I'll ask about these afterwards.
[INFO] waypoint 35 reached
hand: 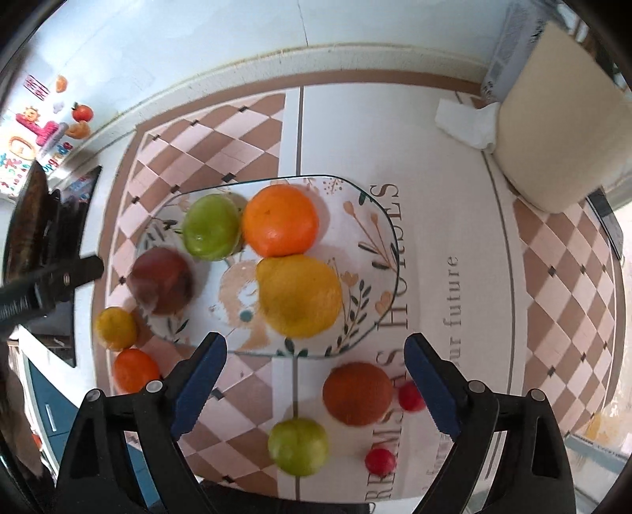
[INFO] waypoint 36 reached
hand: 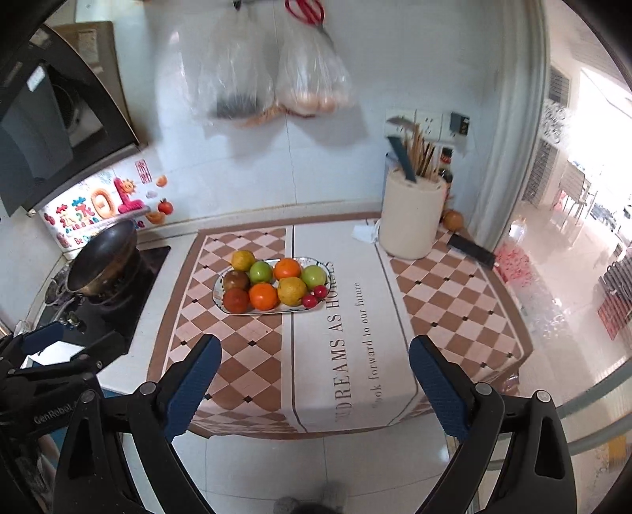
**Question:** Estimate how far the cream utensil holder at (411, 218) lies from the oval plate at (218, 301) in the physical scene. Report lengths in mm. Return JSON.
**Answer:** {"result_mm": 481}

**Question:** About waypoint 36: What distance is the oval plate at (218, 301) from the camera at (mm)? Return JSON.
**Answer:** {"result_mm": 523}

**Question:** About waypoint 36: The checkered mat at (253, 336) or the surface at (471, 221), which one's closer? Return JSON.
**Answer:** {"result": "checkered mat at (253, 336)"}

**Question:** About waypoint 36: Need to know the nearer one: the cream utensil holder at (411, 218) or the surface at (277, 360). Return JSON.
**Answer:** {"result": "surface at (277, 360)"}

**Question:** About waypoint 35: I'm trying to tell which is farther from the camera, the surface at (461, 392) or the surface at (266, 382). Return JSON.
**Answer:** {"result": "surface at (266, 382)"}

